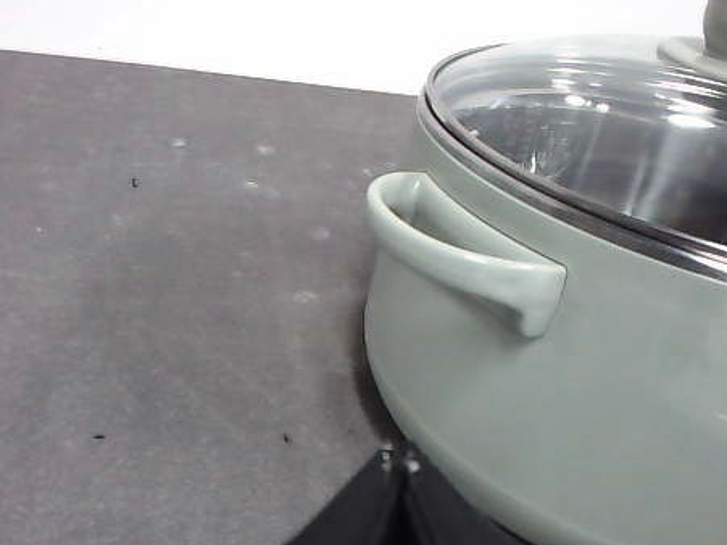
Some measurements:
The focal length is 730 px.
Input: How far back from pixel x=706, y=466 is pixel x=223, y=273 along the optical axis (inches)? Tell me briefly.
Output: 8 inches more distance.
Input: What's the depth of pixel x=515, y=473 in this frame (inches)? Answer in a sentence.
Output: Its depth is about 10 inches.
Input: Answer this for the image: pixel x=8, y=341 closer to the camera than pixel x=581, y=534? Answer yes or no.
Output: no
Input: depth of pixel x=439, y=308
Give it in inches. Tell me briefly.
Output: 10 inches, roughly.
